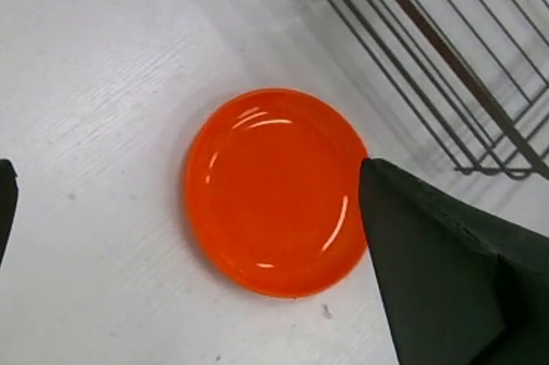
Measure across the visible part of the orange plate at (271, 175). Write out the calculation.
Physical size ≈ 14.8 cm
Opposite edges: (273, 296), (277, 89)
Size in pixels = √((277 − 273)² + (296 − 89)²) = 207 px
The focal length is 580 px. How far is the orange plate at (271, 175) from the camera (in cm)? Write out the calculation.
Distance = focal length × physical size / size in pixels = 580 × 14.8 / 207 = 41.5 cm
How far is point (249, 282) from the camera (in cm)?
39.2
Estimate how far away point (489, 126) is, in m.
0.50
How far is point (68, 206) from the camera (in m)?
0.39
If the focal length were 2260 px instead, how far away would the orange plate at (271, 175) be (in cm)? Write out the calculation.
Distance = focal length × physical size / size in pixels = 2260 × 14.8 / 207 = 161.6 cm
